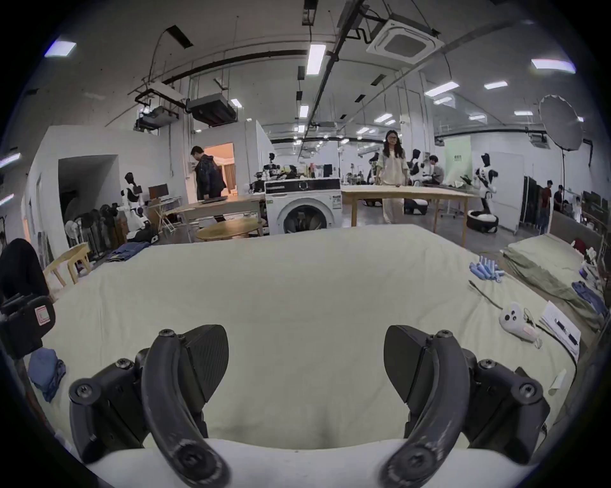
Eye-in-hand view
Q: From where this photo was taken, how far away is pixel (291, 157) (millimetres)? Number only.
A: 7239
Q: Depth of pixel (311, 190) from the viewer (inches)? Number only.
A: 51.7
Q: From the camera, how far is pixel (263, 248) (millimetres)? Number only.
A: 780
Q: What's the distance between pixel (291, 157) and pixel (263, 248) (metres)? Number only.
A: 7.501
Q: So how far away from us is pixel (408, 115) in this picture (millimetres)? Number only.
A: 4583
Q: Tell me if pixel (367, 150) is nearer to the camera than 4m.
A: No
